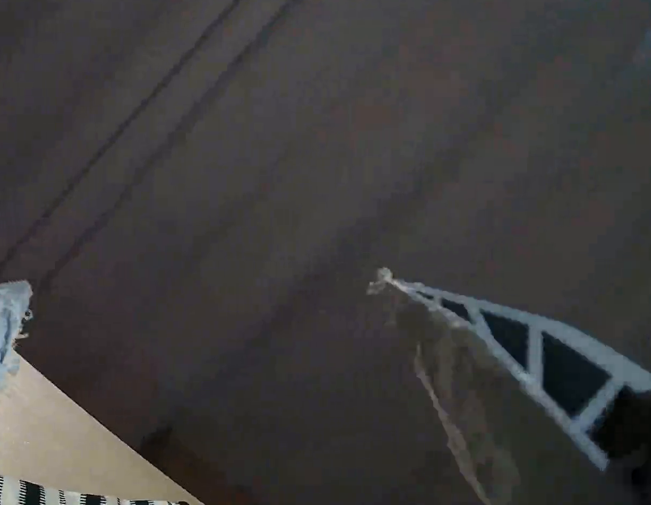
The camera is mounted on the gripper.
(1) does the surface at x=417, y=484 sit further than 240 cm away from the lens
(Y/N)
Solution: N
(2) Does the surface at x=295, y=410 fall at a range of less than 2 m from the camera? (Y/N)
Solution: Y
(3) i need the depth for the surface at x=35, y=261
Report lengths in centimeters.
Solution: 96.5 cm
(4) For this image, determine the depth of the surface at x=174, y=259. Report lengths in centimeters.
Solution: 102.9 cm
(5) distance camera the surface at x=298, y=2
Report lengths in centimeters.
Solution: 94.1 cm
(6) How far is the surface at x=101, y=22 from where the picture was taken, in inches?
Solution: 33.9 in
